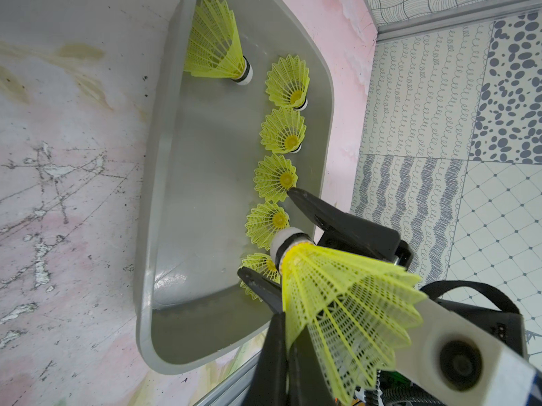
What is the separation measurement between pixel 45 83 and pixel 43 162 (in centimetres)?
5.1

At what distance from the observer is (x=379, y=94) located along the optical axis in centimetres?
68.2

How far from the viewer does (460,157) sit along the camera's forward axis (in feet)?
1.83

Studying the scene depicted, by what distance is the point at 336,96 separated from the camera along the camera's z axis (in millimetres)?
486

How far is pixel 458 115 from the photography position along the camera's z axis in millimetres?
557

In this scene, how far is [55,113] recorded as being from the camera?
171 mm

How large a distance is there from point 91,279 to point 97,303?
0.02 metres

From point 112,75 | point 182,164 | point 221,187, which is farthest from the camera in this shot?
point 221,187

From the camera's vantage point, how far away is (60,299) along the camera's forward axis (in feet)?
0.63

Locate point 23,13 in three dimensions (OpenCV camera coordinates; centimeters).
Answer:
(-15.5, -11.3, 15.2)

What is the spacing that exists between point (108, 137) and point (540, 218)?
2.578 ft

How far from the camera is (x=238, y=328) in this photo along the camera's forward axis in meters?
0.29

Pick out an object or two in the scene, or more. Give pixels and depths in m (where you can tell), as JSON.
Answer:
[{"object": "grey storage box", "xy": [145, 245], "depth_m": 0.175}, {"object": "neon-yellow shuttlecock", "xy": [339, 298]}]

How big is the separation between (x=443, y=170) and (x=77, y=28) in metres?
0.73

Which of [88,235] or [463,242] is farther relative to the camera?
[463,242]

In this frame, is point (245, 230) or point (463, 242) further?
point (463, 242)

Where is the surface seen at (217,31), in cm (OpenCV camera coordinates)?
(-4.8, -14.9, 21.1)

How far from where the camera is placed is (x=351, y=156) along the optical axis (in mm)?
609
